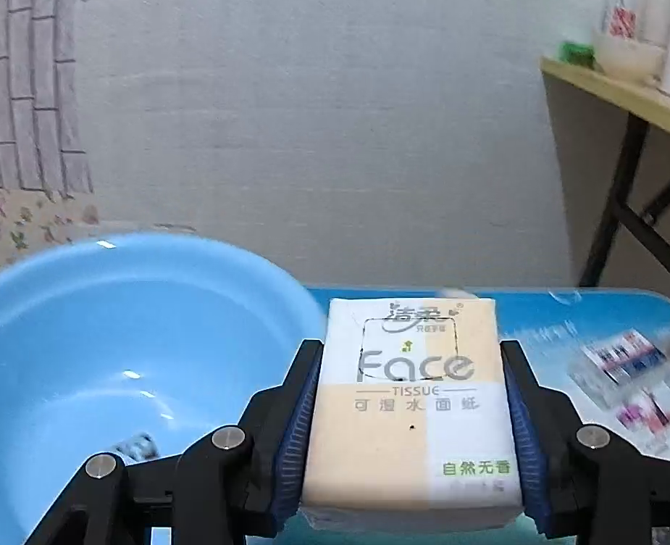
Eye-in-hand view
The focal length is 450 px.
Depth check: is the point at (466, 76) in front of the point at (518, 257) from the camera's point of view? Yes
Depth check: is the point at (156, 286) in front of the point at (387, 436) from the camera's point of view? No
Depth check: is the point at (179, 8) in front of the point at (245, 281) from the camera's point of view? No
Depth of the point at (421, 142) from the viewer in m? The depth is 0.786 metres.
